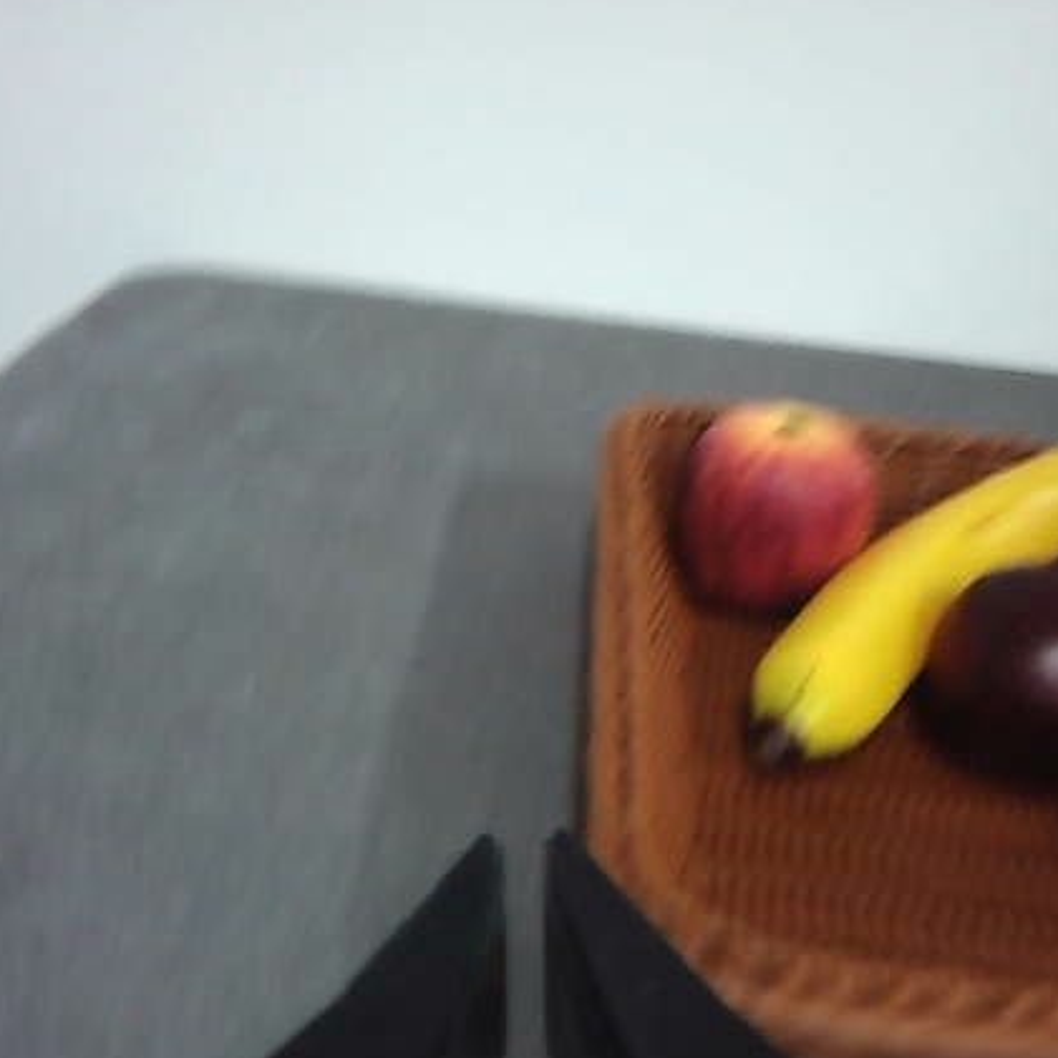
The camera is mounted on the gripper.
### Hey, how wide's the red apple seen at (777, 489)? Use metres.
0.067 m.

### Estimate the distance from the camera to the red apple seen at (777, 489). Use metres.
0.383 m.

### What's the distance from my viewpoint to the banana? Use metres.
0.345 m.

